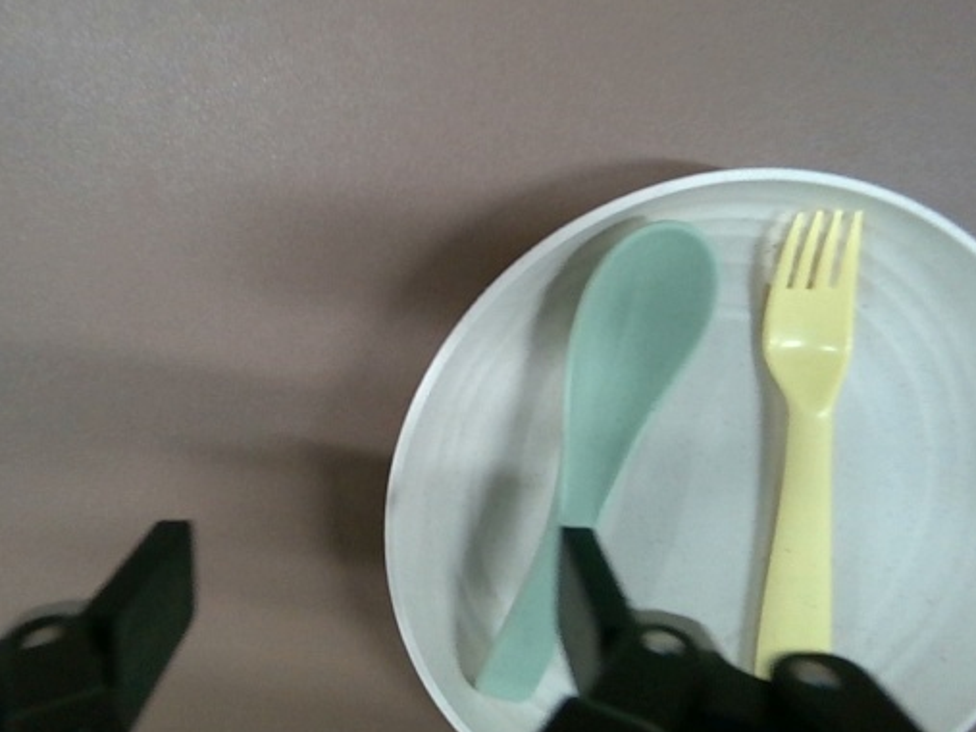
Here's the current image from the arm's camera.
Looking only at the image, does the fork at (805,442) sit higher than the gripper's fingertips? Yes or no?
Yes.
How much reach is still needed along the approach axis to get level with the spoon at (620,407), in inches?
Still 2.0 in.
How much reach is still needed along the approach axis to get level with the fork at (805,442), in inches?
Still 2.4 in.
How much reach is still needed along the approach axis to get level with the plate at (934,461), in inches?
Still 2.8 in.
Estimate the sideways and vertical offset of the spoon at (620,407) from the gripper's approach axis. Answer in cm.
Move 6.7 cm to the right and 2.6 cm up.
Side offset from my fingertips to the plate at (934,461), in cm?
Close to 17.3 cm to the right.
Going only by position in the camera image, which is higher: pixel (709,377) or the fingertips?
In the camera image, pixel (709,377) appears higher than the fingertips.
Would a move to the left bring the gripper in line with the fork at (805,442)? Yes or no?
no
